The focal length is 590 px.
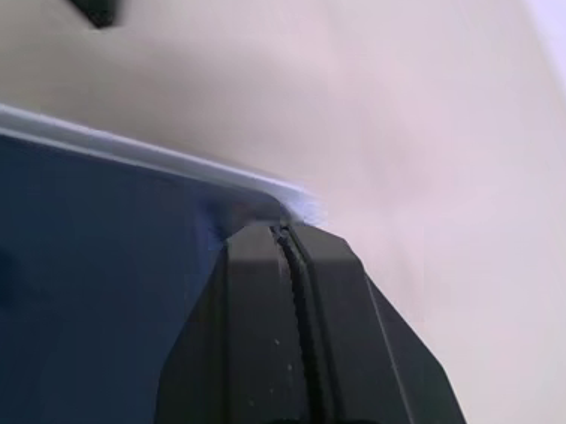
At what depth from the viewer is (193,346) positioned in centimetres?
6.6

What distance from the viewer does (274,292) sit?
72 millimetres

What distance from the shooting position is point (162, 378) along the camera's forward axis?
0.213 feet

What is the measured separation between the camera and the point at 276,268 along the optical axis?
0.247ft

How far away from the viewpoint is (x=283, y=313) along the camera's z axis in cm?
6.9

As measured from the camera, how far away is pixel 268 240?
81 mm

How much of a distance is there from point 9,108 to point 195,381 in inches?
4.55

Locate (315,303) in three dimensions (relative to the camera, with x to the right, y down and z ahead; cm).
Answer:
(0.4, 1.1, 7.0)

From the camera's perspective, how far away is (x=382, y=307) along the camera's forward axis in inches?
2.90

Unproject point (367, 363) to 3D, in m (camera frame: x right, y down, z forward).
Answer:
(0.009, 0.016, 0.065)

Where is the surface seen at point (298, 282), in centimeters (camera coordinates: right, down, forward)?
(0.2, 0.9, 7.3)

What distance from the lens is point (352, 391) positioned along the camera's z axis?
6.1 centimetres

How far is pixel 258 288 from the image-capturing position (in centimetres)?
7.1
